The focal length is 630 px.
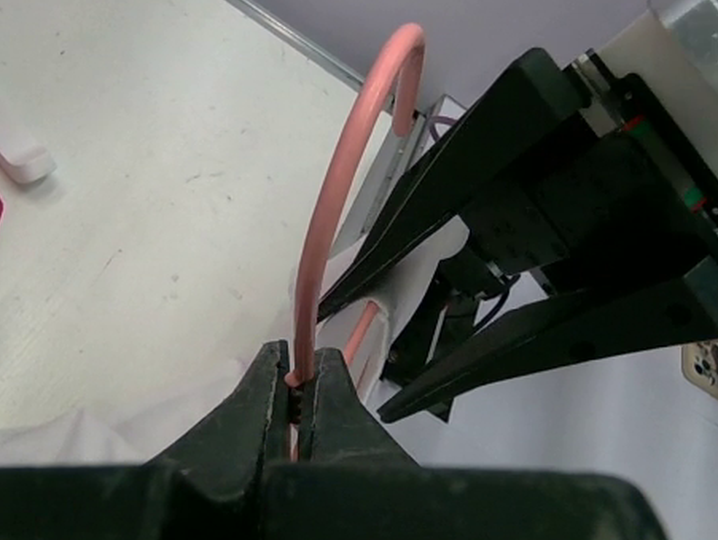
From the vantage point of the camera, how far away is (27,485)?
3.3cm

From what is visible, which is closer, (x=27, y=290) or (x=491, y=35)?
(x=27, y=290)

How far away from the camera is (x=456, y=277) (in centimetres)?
51.3

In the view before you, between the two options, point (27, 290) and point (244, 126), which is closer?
point (27, 290)

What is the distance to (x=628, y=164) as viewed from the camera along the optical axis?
17.5 cm

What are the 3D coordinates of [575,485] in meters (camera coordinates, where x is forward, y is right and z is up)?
(0.034, 0.012, -0.012)

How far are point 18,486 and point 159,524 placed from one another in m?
0.010

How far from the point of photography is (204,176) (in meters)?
0.566

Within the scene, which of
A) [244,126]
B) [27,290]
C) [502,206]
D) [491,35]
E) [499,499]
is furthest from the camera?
[491,35]

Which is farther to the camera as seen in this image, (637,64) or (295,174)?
(295,174)

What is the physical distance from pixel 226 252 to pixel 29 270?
0.519 feet

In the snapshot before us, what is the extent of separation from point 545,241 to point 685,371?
659 mm

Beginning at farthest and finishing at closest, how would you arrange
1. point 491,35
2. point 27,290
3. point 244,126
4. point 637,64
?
point 491,35 > point 244,126 > point 27,290 > point 637,64

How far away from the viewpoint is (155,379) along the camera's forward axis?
0.459m

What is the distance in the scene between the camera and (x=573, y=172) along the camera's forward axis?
0.633 feet

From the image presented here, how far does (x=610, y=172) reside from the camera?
7.16 inches

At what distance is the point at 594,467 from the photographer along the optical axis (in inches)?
25.34

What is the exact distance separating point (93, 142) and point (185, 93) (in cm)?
11.2

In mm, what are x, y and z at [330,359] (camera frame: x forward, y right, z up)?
(131, -6, -19)

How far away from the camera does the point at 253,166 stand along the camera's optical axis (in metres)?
0.599

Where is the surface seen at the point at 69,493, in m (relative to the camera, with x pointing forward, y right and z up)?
(0.033, -0.016, -0.012)

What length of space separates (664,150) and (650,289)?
38mm

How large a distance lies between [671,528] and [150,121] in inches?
26.10
